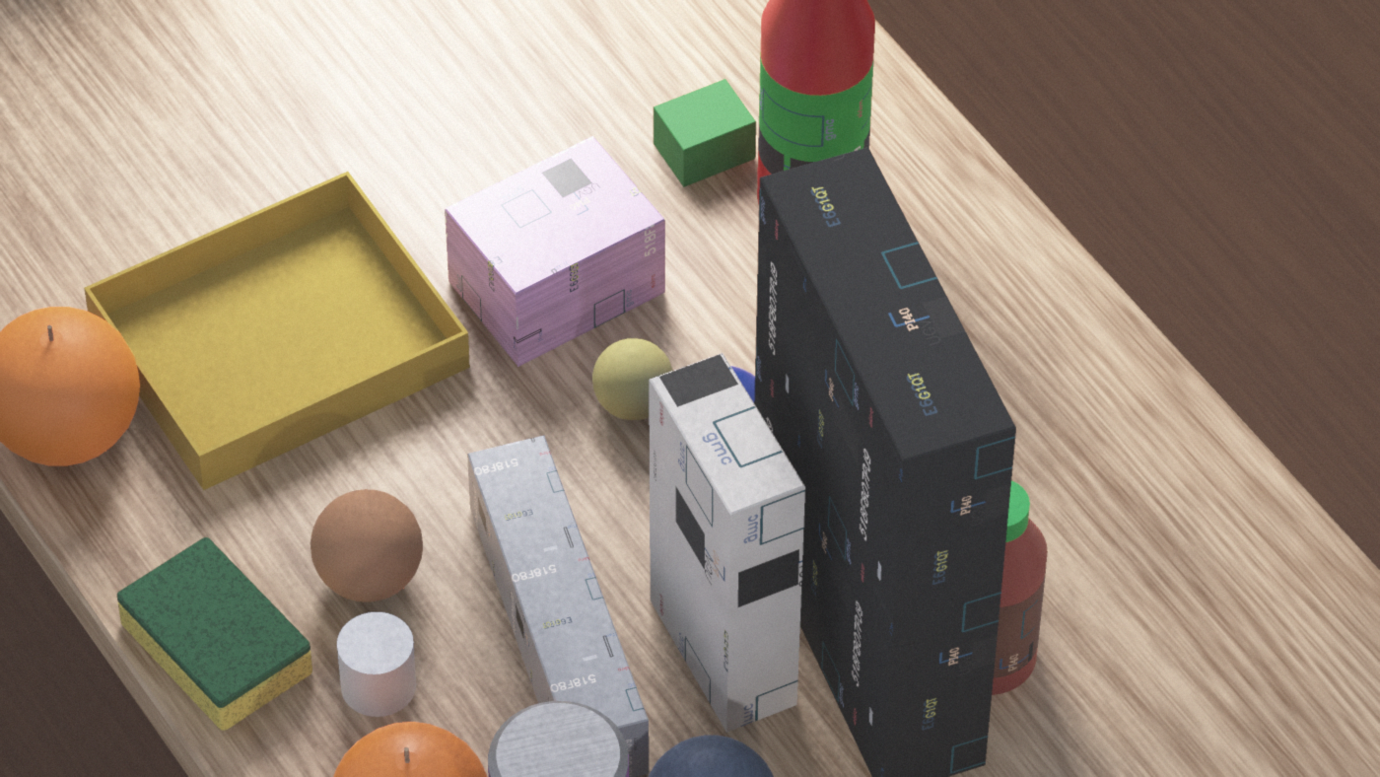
- the tray near (280, 328) z-depth: 2.6 metres
- depth at the ball near (628, 377): 2.5 metres
- depth to the box near (555, 250): 2.5 metres
- est. distance the surface at (1028, 440) to the surface at (242, 204): 0.5 metres
